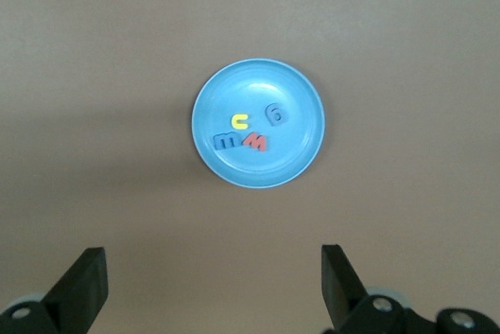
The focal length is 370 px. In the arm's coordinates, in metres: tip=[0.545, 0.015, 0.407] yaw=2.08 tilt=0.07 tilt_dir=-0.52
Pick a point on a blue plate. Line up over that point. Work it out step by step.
Blue plate: pixel (259, 120)
Where the gripper would land: (245, 116)
Error right in the image ≈ 0.021 m
Error up in the image ≈ -0.006 m
Image right, in the arm's axes = (cos(yaw), sin(yaw)) = (cos(2.08), sin(2.08)) = (-0.487, 0.873)
Image up, in the arm's axes = (-sin(yaw), cos(yaw)) = (-0.873, -0.487)
Move = error right * image right + error up * image up = 0.021 * (-0.487, 0.873) + (-0.006) * (-0.873, -0.487) = (-0.005, 0.021) m
Goal = tip + move = (0.545, 0.015) + (-0.005, 0.021) = (0.540, 0.036) m
Distance to move = sqrt((-0.005)^2 + 0.021^2) = 0.022 m
Lined up before the move (within 0.02 m)? 0.022 >= 0.02, so no
